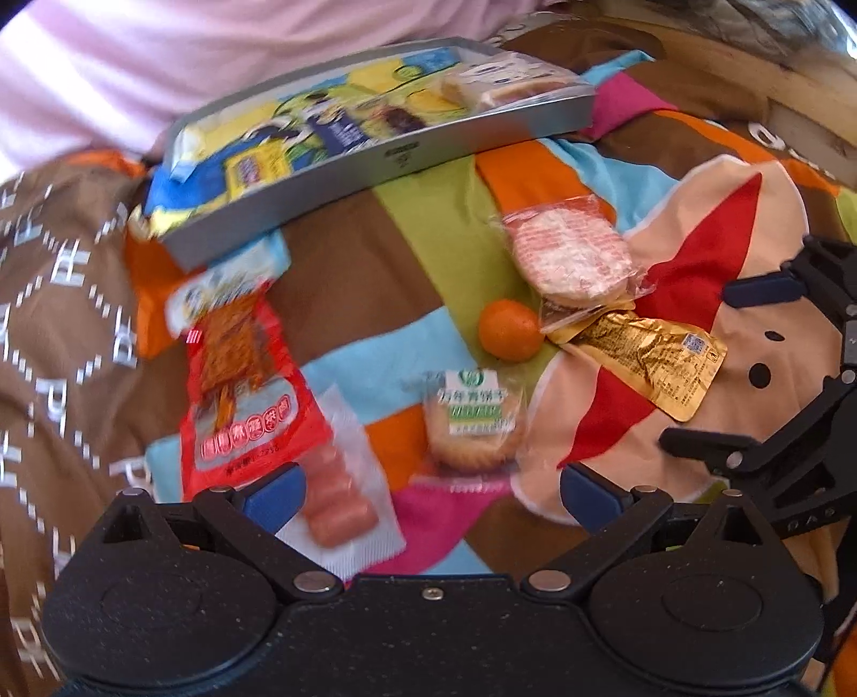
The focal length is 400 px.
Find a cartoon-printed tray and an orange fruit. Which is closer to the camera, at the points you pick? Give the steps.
Cartoon-printed tray: pixel (221, 187), depth ≈ 27.2 cm
Orange fruit: pixel (510, 335), depth ≈ 20.7 cm
Compare the depths: 20.7 < 27.2
Closer: orange fruit
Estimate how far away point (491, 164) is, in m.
0.259
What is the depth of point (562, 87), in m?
0.243
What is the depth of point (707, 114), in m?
0.257
